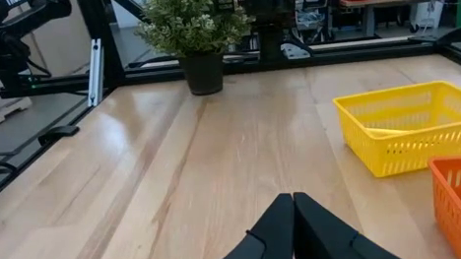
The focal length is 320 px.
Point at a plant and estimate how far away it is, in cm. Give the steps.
Pixel: (186, 32)
Edges: (144, 14), (244, 14)
Size in pixels = 244 - 144 = 100 px
Actual size ≈ 16.8 cm
Distance = focal length × actual size / size in pixels = 320 × 16.8 / 100 = 53.8 cm
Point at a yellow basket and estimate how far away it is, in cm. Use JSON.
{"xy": [388, 138], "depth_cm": 30.4}
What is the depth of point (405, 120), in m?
0.411
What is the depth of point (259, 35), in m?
0.687
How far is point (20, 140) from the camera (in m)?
2.644
